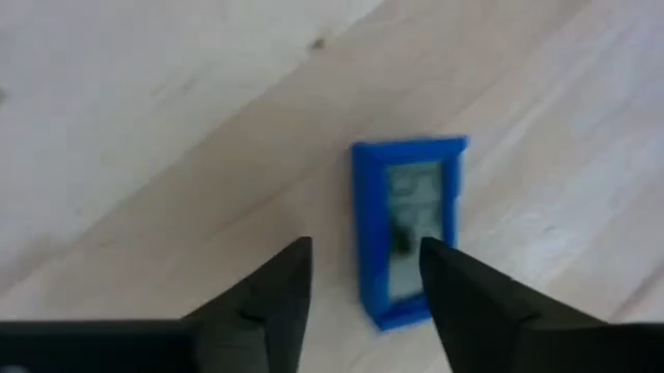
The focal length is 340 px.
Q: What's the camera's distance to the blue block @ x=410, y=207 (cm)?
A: Looks like 10.9 centimeters.
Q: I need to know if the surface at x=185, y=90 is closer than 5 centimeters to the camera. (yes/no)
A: No
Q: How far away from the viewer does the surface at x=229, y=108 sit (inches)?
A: 3.9 inches.
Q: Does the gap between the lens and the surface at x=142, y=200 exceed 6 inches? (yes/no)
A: No
